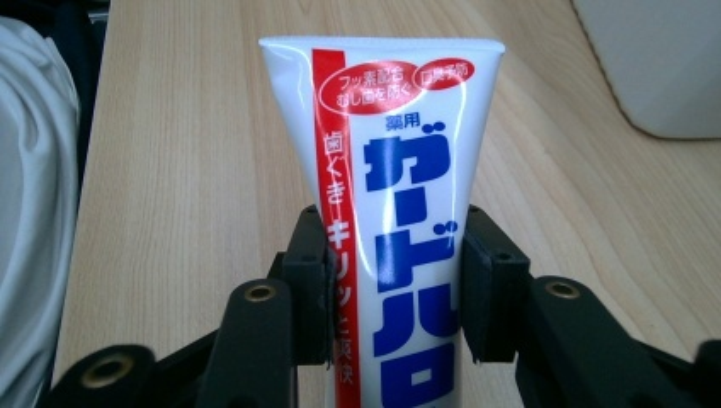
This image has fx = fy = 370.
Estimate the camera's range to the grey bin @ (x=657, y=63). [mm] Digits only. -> 181
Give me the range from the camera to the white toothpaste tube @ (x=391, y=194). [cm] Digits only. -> 7.6
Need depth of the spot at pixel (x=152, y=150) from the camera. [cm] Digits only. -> 19.0
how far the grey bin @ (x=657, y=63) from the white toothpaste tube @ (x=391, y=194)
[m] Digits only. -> 0.189
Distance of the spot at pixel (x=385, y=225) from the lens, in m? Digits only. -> 0.077
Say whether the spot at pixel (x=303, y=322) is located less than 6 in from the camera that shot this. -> Yep.
